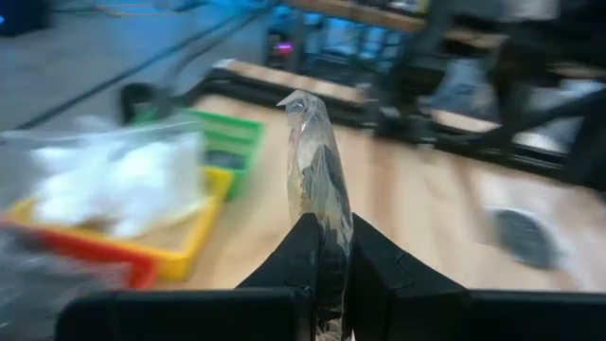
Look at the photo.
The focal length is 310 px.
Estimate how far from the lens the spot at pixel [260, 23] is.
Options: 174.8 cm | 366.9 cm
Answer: 366.9 cm
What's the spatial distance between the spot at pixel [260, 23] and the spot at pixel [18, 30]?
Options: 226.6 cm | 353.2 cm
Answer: 226.6 cm
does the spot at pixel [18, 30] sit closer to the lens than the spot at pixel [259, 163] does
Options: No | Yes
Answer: No
